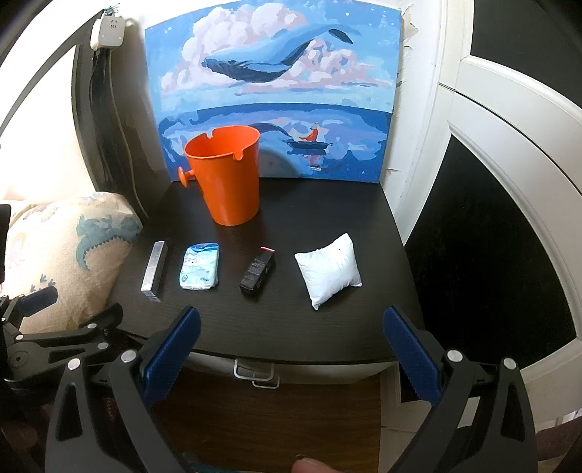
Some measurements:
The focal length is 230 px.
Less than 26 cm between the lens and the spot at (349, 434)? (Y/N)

N

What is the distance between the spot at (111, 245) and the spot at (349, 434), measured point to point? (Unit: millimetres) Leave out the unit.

802

